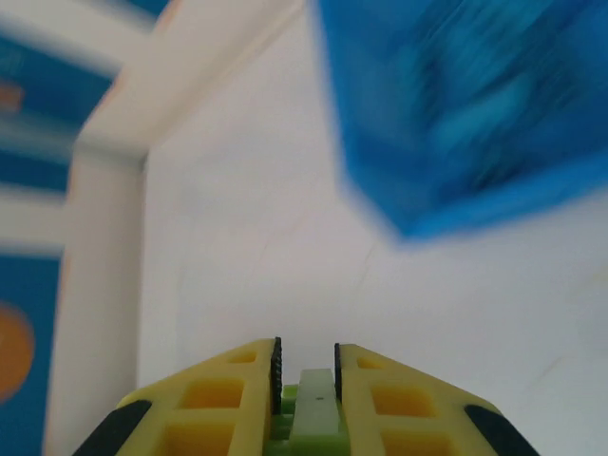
Operator: Please report the distance between the lens and the spot at (499, 338).
1) 516 mm
2) 270 mm
3) 986 mm
Robot: 2
Operator: Compare the spot at (314, 388) with the spot at (95, 31): which one is closer to the camera?
1) the spot at (95, 31)
2) the spot at (314, 388)
Robot: 2
Operator: Depth estimate for the spot at (157, 249), please.
1) 1505 mm
2) 720 mm
3) 3144 mm
Robot: 2
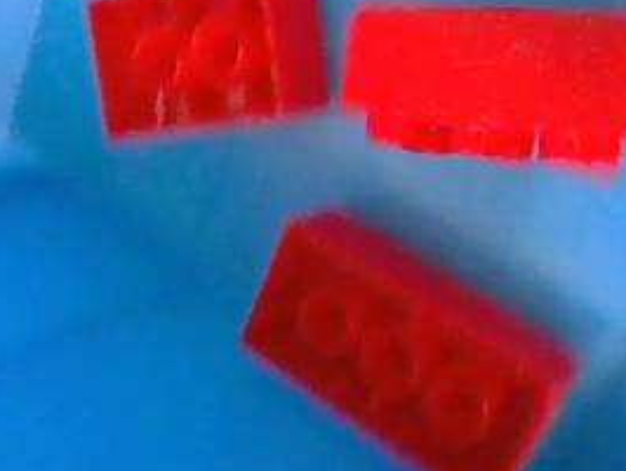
Operator: Please report the distance between the lens and the spot at (596, 420).
1) 389 mm
2) 188 mm
Robot: 2
Operator: Depth estimate for the spot at (165, 420), please.
1) 98 mm
2) 177 mm
Robot: 2
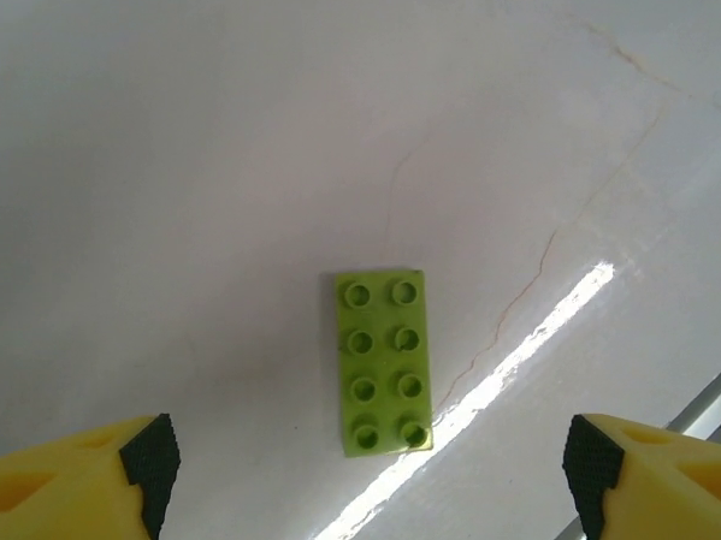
Operator: Please report the distance between the lens and the spot at (443, 39).
1) 93 mm
2) 179 mm
Robot: 2
Operator: Depth estimate for the spot at (279, 476), please.
1) 1707 mm
2) 365 mm
3) 789 mm
4) 169 mm
Robot: 4
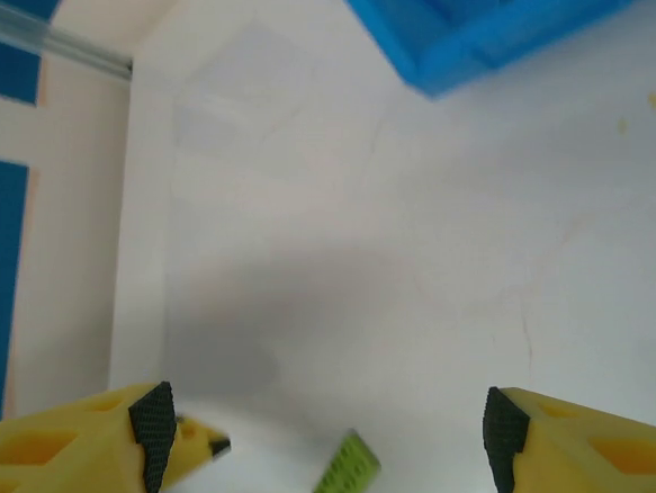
Operator: Please report the distance between the lens and the spot at (565, 308).
1) 148 mm
2) 92 mm
3) 387 mm
4) 240 mm
Robot: 4
Operator: Depth estimate for the spot at (291, 215), please.
1) 768 mm
2) 417 mm
Robot: 2
